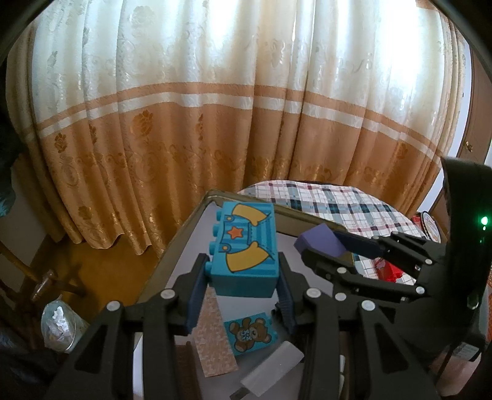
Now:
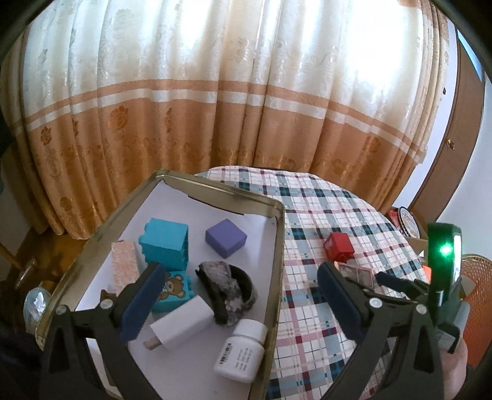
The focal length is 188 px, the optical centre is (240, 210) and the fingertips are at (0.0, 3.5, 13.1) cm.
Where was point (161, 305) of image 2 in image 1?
[249, 355]
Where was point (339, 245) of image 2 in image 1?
[391, 266]
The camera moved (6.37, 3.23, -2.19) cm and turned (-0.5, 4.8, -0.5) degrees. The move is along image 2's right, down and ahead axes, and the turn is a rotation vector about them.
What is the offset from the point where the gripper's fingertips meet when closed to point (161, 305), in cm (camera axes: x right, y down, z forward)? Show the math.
In image 1: (249, 355)
Lens distortion: too large to triangulate
Depth by eye ≈ 14.3 cm
Right of the camera ≈ -7.1 cm
Down from the camera ≈ 8.5 cm
Offset = (right, down, depth) - fingertips = (-7.1, 8.5, 14.3) - (0.0, 3.5, 13.1) = (-7.1, 5.0, 1.2) cm
Would closing now pinch that exact spot? no
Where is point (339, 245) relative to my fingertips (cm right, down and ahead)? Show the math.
In image 1: (391, 266)
Lens distortion: too large to triangulate
Depth by eye ≈ 24.1 cm
Right of the camera ≈ 14.2 cm
Down from the camera ≈ 5.1 cm
Offset = (right, down, depth) - fingertips = (14.2, 5.1, 24.1) - (0.0, 3.5, 13.1) = (14.2, 1.6, 11.0) cm
Would closing now pinch that exact spot? no
